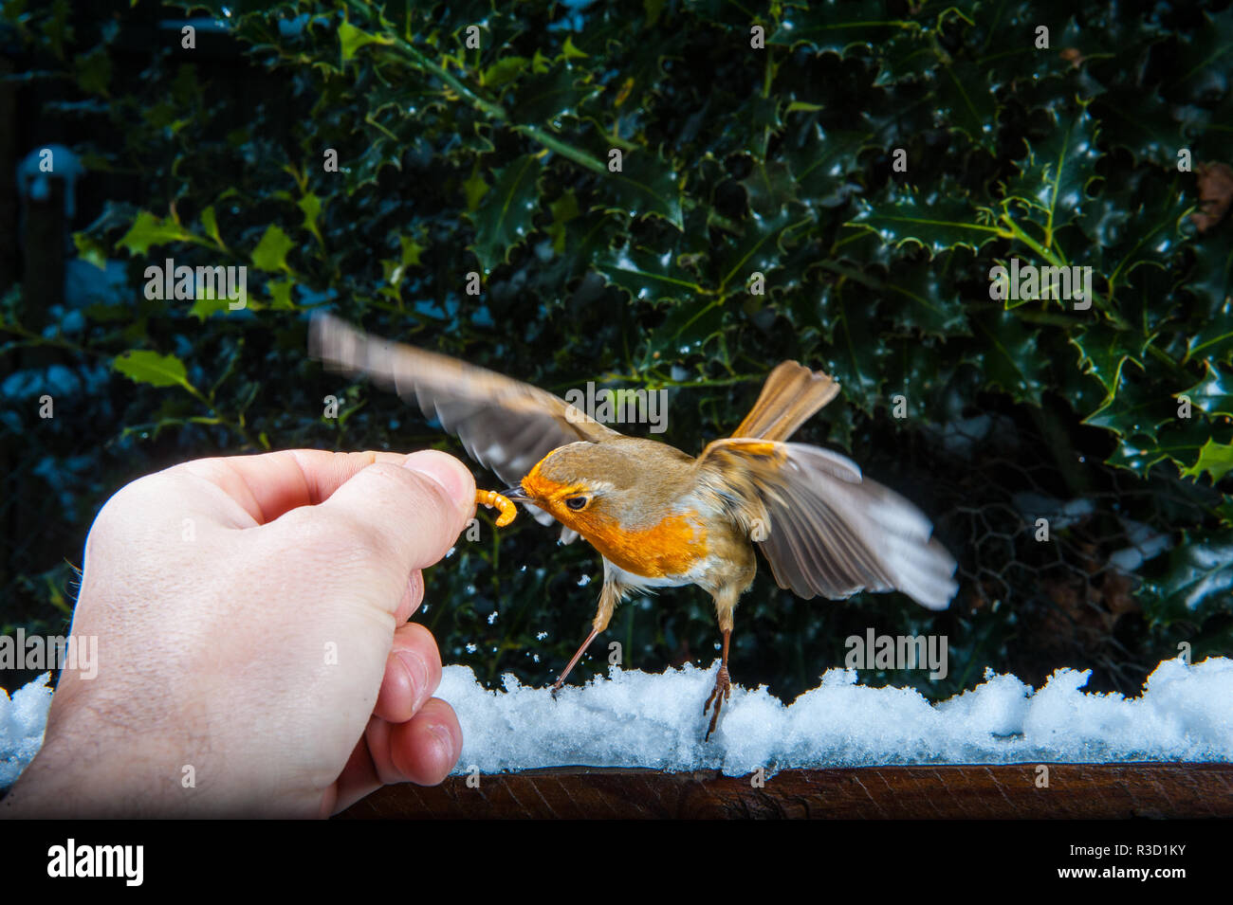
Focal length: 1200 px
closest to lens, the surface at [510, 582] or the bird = The bird.
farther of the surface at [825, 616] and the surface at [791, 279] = The surface at [825, 616].
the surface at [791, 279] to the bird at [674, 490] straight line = 9.6 centimetres.
